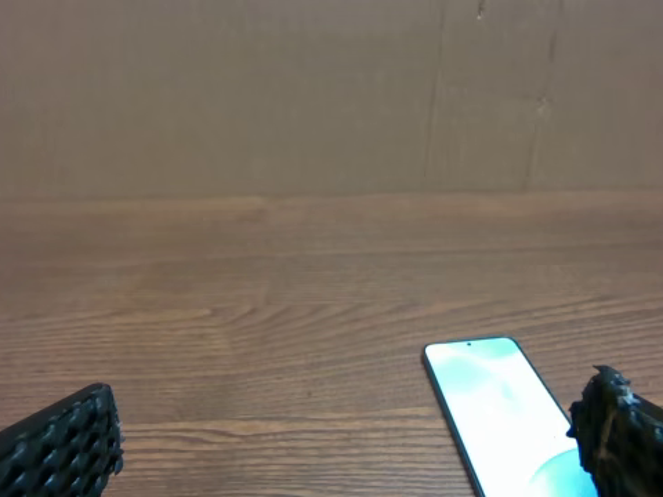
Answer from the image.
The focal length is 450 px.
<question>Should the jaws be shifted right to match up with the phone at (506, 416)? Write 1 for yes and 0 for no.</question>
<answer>1</answer>
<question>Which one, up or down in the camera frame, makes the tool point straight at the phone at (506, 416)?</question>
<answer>Down.</answer>
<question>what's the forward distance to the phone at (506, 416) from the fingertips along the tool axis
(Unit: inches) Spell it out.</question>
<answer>Six inches.</answer>
